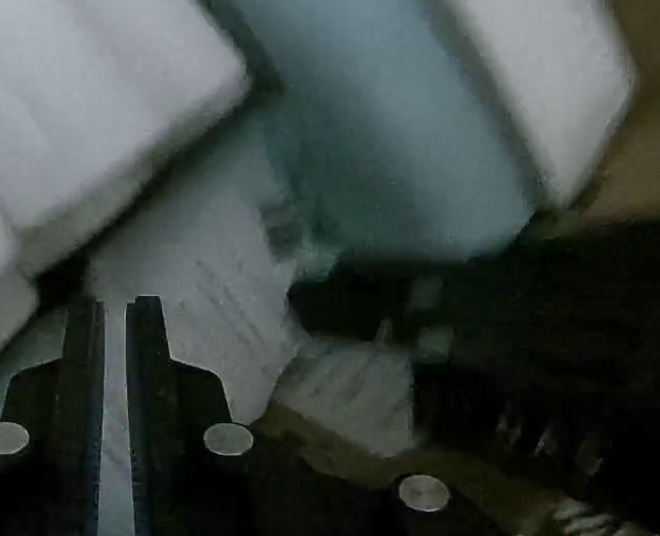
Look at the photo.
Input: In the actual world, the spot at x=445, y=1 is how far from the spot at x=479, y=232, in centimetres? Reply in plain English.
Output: The actual distance between the spot at x=445, y=1 and the spot at x=479, y=232 is close to 8.1 centimetres.
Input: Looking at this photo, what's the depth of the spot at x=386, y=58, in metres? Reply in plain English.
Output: Relative to the camera, the spot at x=386, y=58 sits at a depth of 0.195 metres.
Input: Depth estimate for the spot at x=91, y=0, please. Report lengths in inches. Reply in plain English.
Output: The z-distance from the camera to the spot at x=91, y=0 is 5.6 inches.
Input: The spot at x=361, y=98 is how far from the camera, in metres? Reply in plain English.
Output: Seen from the camera, the spot at x=361, y=98 lies at a depth of 0.199 metres.
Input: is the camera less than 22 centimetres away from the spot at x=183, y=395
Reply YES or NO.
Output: YES.
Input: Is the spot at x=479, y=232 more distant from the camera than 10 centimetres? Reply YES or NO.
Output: YES.
